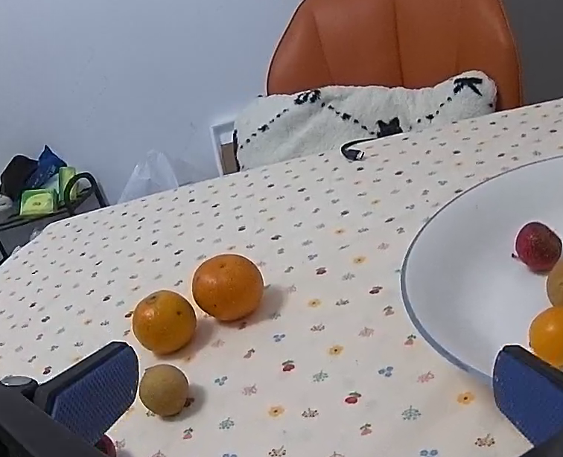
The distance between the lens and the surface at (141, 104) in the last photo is 1.9 m.
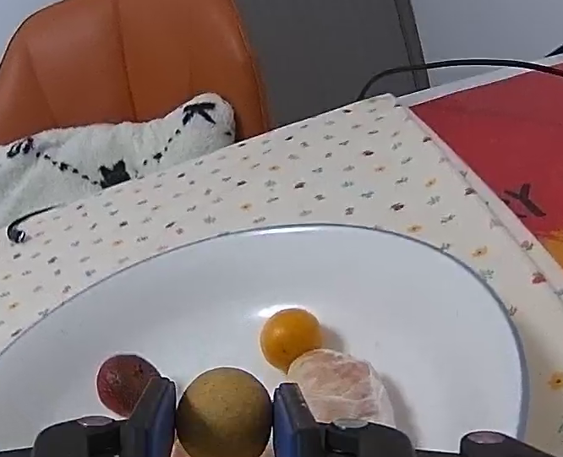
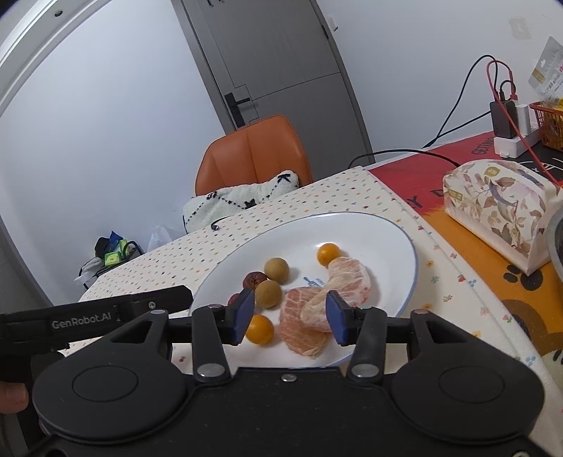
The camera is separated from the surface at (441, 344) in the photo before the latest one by 0.2 m.
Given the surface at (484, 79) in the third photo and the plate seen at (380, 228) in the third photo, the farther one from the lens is the surface at (484, 79) in the third photo.
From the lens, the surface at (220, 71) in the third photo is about 1.4 m away.
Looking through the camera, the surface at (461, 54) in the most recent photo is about 0.5 m away.
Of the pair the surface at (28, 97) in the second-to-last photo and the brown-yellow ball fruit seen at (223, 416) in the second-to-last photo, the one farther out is the surface at (28, 97) in the second-to-last photo.
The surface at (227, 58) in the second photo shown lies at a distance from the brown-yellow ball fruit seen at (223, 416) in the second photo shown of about 0.7 m.
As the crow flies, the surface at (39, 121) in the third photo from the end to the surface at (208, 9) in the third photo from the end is 0.8 m.
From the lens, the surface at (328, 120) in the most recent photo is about 1.6 m away.
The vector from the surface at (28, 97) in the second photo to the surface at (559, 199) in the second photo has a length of 0.8 m.
